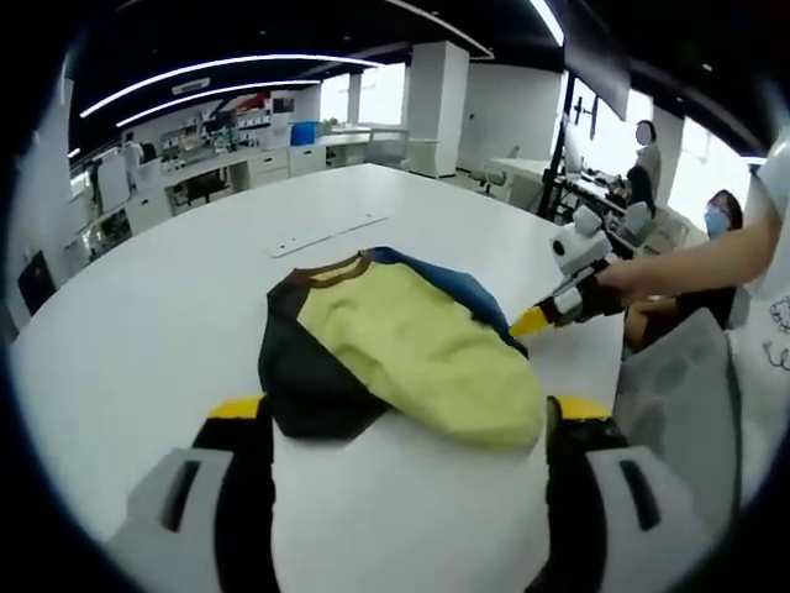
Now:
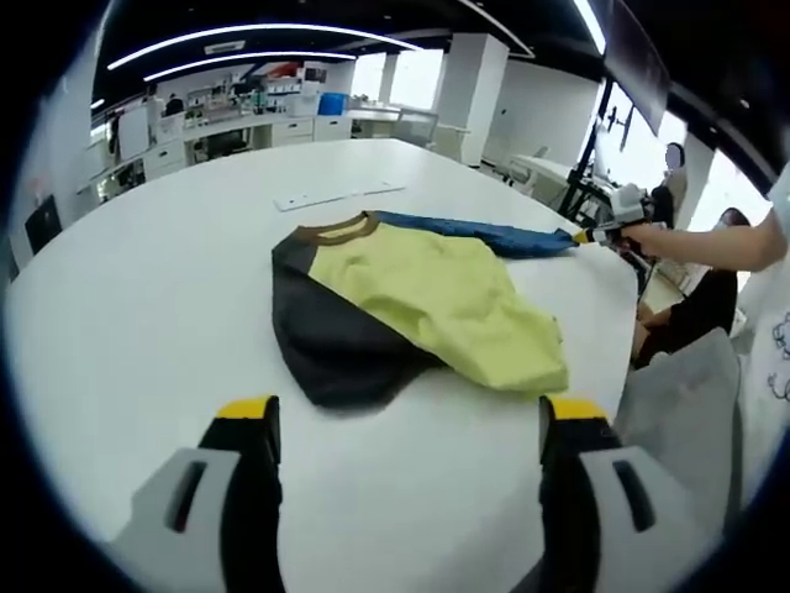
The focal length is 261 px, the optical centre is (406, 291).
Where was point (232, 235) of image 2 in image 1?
[231, 288]
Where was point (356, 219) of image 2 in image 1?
[350, 259]
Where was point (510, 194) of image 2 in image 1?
[490, 207]
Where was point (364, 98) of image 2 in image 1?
[334, 121]
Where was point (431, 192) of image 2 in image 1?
[413, 217]
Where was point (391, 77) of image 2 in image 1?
[358, 97]
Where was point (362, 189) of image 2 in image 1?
[347, 225]
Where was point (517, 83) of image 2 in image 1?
[482, 86]
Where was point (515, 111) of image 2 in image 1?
[483, 114]
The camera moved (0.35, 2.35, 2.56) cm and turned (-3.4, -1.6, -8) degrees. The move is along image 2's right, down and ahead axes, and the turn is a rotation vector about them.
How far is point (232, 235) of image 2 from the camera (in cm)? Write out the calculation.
Same point in image 1: (231, 288)
Lens distortion: too large to triangulate
Depth ≈ 34.1 cm
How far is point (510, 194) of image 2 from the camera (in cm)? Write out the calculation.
Same point in image 1: (490, 207)
Lens distortion: too large to triangulate
Depth ≈ 73.2 cm
